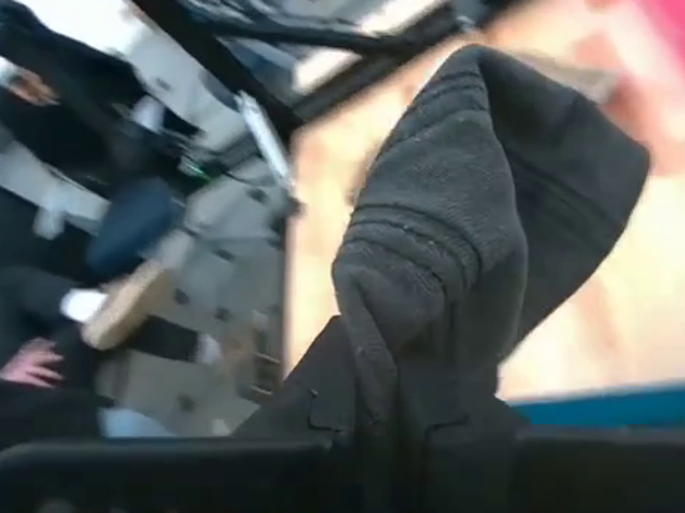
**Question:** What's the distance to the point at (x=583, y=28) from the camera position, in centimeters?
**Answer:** 53.8

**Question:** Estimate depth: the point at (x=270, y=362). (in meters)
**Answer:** 0.541

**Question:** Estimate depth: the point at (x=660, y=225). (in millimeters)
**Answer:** 398

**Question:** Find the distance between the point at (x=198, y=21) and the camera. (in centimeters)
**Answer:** 63.2

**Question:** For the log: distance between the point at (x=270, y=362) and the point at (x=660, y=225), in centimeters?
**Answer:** 39.4

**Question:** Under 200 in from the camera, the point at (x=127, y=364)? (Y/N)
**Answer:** Y

